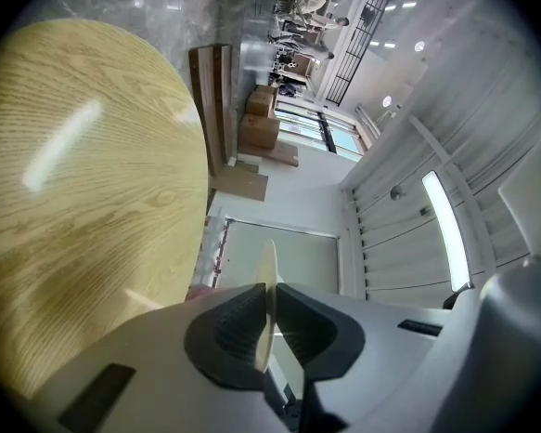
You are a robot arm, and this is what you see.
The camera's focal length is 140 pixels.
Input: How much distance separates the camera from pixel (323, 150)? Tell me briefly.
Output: Somewhere near 10.0 feet.
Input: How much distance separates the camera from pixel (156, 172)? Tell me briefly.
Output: Somewhere near 0.6 feet.
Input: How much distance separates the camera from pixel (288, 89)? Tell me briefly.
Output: Somewhere near 13.4 feet.
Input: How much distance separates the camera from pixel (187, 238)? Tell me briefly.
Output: Somewhere near 1.1 feet.
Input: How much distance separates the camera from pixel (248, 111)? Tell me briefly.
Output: Somewhere near 6.7 feet.
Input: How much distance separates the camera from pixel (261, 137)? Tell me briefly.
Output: Somewhere near 7.0 feet.
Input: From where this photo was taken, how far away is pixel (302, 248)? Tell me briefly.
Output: 7.0 feet or so.
